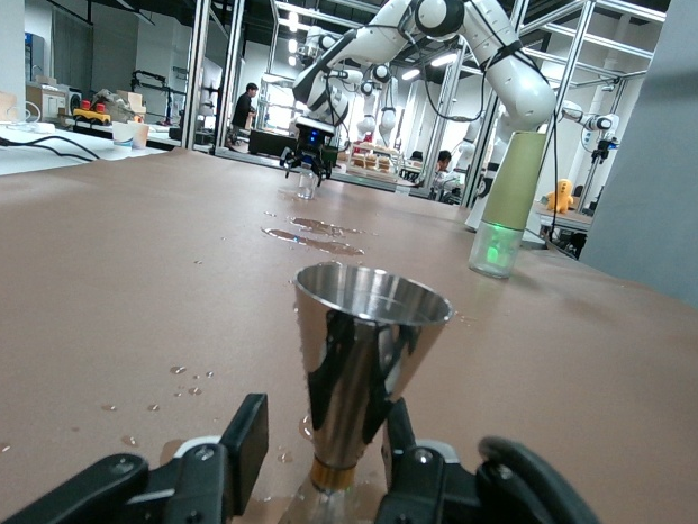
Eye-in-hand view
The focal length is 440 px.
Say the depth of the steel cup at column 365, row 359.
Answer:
11.3 centimetres
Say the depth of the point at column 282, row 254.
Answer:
58.6 centimetres
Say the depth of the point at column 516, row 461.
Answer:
10.4 centimetres
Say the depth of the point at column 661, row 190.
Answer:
157.5 centimetres
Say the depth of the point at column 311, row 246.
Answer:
66.1 centimetres
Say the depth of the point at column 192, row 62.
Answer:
159.3 centimetres
